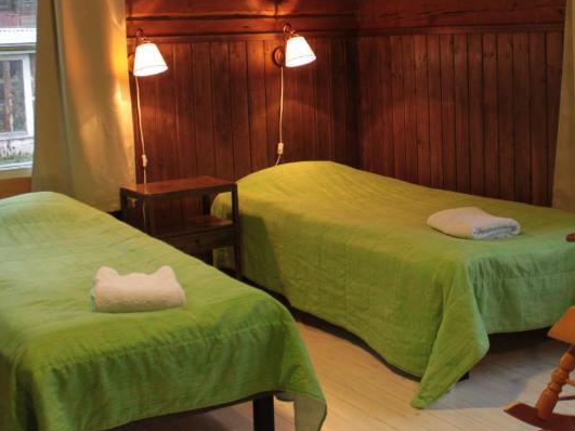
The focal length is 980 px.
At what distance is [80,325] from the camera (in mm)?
2961

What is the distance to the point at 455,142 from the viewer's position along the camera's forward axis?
17.0ft

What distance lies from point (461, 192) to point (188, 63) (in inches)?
63.6

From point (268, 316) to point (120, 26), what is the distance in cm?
232

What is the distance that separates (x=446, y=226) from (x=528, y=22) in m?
1.26

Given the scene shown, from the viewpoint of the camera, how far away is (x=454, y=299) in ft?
11.7

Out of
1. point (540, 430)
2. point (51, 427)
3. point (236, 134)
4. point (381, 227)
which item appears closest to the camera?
point (51, 427)

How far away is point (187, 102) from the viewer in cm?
526

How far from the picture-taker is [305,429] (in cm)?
316

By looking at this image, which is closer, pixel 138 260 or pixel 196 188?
pixel 138 260

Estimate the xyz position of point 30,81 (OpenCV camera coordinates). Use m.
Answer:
(-1.27, -0.66, 4.90)

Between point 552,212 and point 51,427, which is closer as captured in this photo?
point 51,427

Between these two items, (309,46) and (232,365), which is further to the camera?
(309,46)

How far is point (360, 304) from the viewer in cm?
408

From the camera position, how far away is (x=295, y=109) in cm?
561

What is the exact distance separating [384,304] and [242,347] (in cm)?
98

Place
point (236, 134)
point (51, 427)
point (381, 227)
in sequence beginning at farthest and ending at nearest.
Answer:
point (236, 134) → point (381, 227) → point (51, 427)

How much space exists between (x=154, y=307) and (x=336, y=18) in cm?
308

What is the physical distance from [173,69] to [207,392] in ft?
8.35

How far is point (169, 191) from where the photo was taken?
15.5 feet

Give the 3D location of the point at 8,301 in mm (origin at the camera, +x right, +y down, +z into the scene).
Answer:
(-897, 275, 3230)

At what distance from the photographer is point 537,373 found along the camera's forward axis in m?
3.82

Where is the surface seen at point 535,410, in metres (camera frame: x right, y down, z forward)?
(0.77, 0.61, 3.01)
